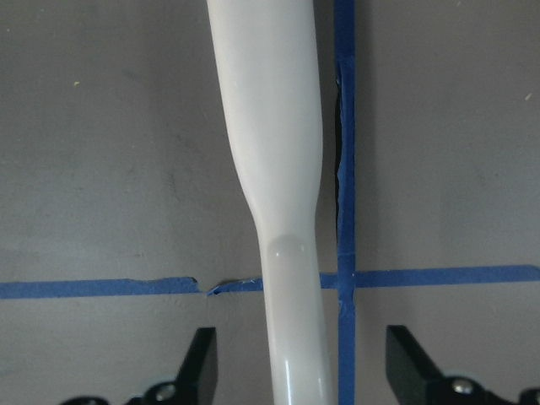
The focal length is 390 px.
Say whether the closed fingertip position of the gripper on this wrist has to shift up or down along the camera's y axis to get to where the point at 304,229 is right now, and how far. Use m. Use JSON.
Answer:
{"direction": "up", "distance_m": 0.048}

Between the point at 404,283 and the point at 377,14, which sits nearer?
the point at 377,14

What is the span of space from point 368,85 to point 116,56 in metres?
0.128

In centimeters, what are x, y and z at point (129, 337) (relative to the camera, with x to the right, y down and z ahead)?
(-8.6, 8.2, 23.0)

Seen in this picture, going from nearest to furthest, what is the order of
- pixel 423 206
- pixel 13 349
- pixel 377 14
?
1. pixel 377 14
2. pixel 423 206
3. pixel 13 349

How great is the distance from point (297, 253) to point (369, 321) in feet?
0.315

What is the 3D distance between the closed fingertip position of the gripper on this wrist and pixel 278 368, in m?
0.013

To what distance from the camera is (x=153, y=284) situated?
22.3 centimetres

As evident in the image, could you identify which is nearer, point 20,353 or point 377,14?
point 377,14

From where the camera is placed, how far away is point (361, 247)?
0.216m

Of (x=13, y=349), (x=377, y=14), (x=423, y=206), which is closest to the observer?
(x=377, y=14)

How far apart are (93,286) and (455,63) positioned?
0.753ft

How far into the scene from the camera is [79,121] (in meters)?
0.204

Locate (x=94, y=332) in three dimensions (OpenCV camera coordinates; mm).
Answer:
(-107, 78, 230)

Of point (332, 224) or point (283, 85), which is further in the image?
point (332, 224)

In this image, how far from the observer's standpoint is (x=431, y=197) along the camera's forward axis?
0.210 metres

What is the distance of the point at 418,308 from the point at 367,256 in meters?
0.044

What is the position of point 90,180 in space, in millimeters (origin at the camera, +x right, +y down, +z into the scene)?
(-100, -11, 211)

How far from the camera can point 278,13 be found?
0.147 meters

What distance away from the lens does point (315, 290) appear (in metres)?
0.158

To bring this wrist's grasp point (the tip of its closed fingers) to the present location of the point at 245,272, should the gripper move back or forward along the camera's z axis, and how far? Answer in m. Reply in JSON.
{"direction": "forward", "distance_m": 0.061}

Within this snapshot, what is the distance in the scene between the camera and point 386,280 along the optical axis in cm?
22.0

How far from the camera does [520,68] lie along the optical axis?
0.196 meters

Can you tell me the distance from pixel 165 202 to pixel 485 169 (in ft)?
0.565

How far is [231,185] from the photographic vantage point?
21.0 cm

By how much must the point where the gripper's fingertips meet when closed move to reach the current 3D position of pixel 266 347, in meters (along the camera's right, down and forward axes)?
(-0.016, 0.027, 0.071)

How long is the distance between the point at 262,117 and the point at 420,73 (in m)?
0.096
